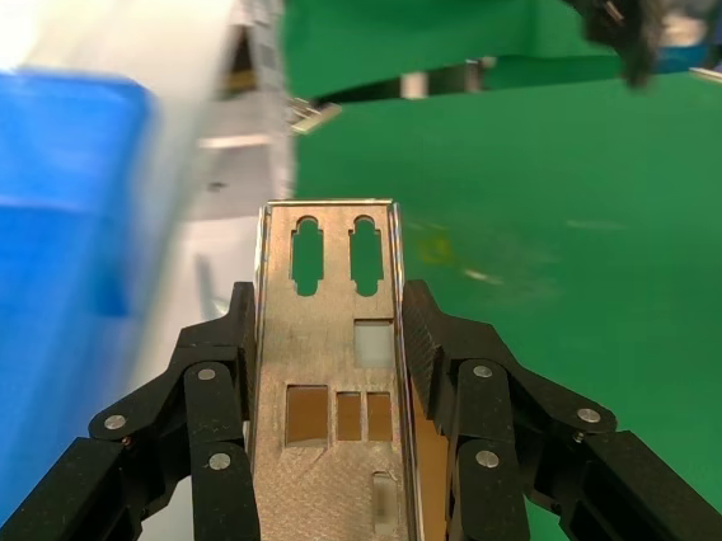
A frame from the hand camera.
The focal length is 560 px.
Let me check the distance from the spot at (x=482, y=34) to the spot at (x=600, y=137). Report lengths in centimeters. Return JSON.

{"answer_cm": 58.7}

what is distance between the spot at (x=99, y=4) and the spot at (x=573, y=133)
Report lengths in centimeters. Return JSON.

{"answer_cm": 58.5}

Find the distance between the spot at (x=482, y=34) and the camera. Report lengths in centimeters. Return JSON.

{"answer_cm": 122.7}

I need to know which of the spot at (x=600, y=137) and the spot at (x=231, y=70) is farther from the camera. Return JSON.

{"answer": "spot at (x=600, y=137)"}

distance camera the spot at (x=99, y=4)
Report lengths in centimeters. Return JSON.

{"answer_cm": 39.9}

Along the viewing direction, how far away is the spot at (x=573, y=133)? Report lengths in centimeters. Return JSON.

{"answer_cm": 75.2}

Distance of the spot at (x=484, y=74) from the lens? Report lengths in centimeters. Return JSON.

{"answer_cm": 127.1}

